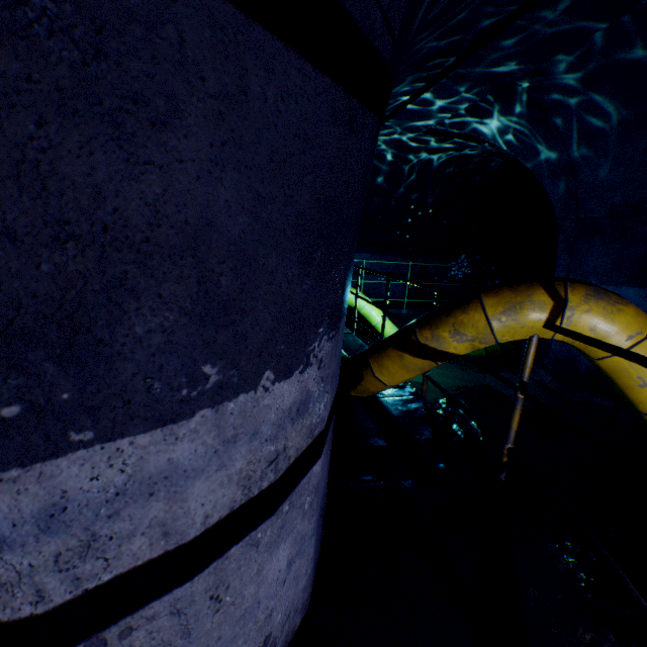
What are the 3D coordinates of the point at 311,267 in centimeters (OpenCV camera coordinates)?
(-3, -16, 91)

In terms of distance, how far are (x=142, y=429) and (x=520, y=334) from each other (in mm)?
2298

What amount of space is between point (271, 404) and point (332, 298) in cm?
40

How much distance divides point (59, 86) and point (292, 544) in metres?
1.40

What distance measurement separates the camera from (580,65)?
12.0 ft

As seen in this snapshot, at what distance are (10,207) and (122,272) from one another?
0.15m

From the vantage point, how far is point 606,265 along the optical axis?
4727 millimetres

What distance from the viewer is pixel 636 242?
434 centimetres

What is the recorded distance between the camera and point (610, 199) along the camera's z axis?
14.9ft

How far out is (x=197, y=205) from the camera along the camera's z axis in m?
0.58

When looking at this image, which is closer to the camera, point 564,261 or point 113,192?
point 113,192

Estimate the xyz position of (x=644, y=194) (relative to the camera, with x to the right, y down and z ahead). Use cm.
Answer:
(410, -165, 414)

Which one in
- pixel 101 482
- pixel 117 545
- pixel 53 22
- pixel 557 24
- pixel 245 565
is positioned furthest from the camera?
pixel 557 24

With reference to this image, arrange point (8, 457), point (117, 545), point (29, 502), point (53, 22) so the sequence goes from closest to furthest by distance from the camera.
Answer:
point (53, 22) → point (8, 457) → point (29, 502) → point (117, 545)

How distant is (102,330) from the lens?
1.79ft

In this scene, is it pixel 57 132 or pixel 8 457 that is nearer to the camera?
pixel 57 132

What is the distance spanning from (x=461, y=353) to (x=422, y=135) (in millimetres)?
5639

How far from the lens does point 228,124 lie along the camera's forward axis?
58 centimetres

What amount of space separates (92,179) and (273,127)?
13.7 inches

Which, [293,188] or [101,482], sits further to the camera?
[293,188]

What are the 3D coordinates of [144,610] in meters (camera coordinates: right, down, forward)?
(-0.42, 0.66, 0.75)

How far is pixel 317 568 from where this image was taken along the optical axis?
5.53ft

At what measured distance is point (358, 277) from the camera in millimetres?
5770
